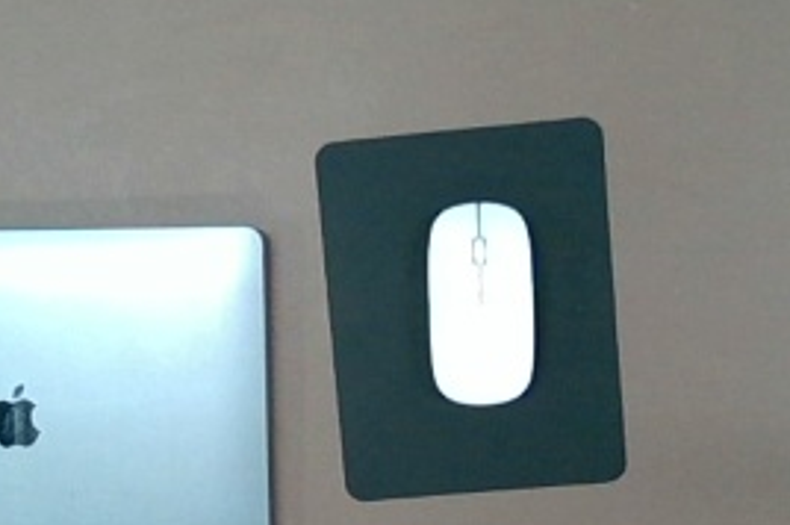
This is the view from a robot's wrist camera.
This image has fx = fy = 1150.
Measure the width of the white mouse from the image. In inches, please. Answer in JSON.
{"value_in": 2.3}
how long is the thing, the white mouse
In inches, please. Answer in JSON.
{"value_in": 4.5}
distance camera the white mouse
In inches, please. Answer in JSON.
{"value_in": 25.3}
